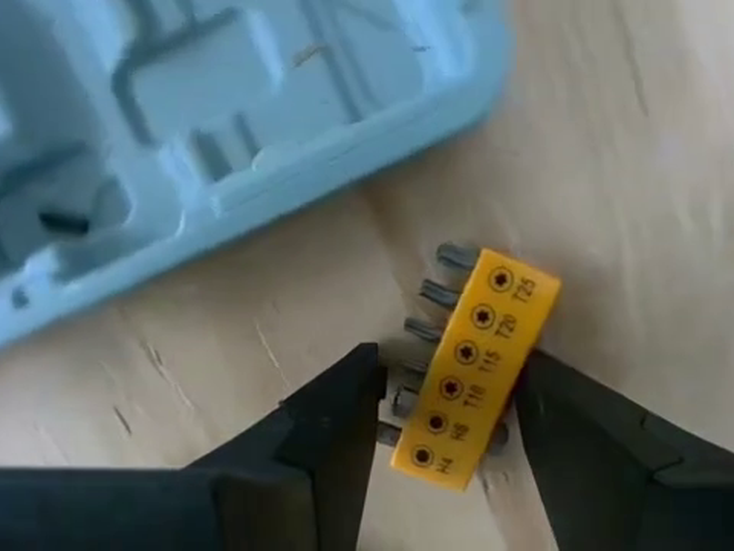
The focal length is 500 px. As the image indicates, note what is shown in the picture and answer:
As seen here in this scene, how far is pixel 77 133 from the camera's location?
0.10 m

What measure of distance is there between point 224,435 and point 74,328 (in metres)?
0.04

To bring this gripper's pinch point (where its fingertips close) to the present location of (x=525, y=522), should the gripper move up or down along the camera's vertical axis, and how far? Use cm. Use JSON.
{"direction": "down", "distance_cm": 3.4}

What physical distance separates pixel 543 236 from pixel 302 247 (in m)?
0.05

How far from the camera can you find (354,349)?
0.10 metres

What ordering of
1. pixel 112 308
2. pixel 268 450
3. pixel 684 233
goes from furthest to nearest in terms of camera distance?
pixel 112 308
pixel 684 233
pixel 268 450

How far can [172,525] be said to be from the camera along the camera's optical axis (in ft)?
0.12

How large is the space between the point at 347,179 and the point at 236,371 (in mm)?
53

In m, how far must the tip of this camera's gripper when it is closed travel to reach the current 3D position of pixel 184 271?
0.06

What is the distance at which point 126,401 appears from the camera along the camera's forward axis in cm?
11.6

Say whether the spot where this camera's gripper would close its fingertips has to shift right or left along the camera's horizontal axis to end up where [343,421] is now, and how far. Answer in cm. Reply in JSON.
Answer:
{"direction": "left", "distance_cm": 2.2}

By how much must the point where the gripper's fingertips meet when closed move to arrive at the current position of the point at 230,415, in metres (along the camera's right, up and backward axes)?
(-0.049, -0.011, -0.004)

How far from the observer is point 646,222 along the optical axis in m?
0.09

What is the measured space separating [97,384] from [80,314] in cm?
1.6

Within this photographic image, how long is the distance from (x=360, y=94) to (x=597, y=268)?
0.06 metres

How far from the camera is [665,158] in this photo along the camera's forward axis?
91 millimetres

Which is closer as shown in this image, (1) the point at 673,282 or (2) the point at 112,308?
(1) the point at 673,282

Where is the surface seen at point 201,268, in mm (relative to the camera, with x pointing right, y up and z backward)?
(-35, 1, -109)

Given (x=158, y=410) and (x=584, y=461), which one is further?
(x=158, y=410)

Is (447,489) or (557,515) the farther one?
(447,489)

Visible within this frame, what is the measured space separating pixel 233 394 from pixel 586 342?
0.08 m

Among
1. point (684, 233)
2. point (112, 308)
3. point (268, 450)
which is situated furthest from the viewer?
point (112, 308)

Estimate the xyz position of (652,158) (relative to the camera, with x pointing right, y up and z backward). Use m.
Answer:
(0.055, 0.023, -0.092)

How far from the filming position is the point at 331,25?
0.10 meters

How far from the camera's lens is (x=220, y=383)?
0.11 m

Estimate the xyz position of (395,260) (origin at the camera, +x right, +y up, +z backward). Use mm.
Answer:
(6, 3, -102)

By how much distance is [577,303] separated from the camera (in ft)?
0.32
